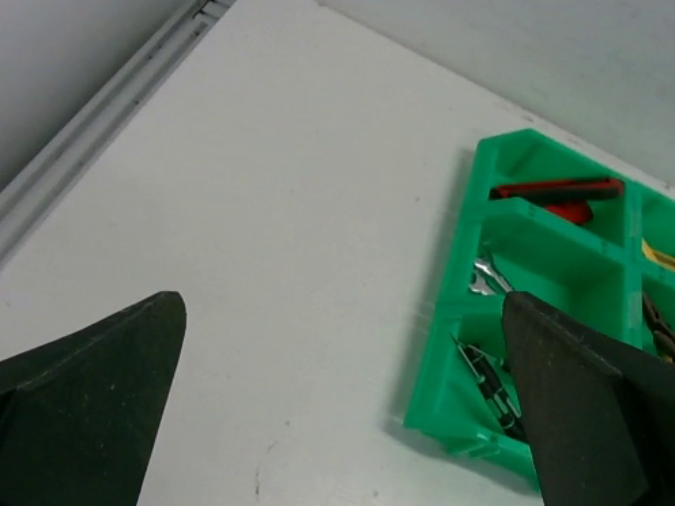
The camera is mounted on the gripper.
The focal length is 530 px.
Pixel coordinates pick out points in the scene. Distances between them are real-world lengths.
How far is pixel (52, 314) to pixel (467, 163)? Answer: 468 millimetres
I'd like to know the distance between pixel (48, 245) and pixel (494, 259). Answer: 436 millimetres
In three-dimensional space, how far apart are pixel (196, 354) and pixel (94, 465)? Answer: 355 millimetres
